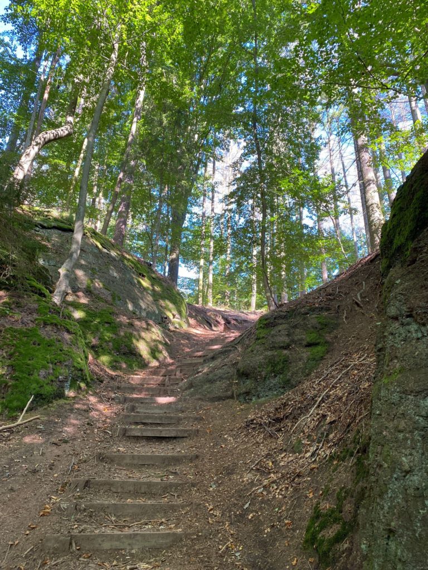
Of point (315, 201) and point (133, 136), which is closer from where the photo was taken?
point (315, 201)

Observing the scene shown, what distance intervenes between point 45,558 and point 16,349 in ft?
11.0

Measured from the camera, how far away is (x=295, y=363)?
18.0 ft

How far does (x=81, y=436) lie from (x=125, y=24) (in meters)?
10.6

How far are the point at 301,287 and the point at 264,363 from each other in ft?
37.6

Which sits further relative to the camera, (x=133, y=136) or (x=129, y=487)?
(x=133, y=136)

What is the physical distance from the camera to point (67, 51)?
9781mm

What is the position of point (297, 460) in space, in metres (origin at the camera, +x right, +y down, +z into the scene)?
(0.94, 1.98, 3.36)

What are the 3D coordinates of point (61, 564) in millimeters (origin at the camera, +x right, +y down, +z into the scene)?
(-1343, 2458, 2625)

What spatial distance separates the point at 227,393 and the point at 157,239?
32.9ft

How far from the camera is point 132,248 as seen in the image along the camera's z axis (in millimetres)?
27875

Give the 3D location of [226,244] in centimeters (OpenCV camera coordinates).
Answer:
(52, -171, 1250)

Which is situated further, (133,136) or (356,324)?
(133,136)

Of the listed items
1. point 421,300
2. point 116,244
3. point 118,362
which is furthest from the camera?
point 116,244

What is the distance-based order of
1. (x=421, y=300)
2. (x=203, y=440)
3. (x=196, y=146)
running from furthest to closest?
(x=196, y=146)
(x=203, y=440)
(x=421, y=300)

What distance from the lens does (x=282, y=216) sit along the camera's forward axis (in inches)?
462

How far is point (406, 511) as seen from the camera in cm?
163

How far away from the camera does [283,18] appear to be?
1365 cm

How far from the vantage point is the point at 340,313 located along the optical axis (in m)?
6.04

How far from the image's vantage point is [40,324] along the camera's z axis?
599 centimetres

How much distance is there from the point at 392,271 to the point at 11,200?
21.4 feet

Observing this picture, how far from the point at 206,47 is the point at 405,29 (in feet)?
45.7

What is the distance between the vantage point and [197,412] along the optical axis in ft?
20.1
